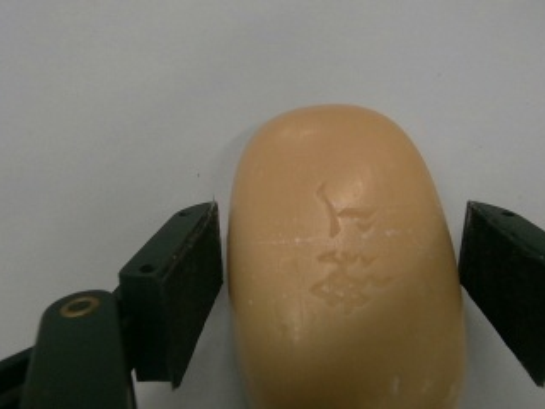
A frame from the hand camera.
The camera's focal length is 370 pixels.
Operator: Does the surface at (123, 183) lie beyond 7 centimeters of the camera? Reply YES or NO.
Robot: YES
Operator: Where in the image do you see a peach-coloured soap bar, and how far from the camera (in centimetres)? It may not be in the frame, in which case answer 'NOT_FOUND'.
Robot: (341, 282), 7 centimeters
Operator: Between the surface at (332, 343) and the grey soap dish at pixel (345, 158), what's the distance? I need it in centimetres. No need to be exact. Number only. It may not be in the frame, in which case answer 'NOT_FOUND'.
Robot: NOT_FOUND
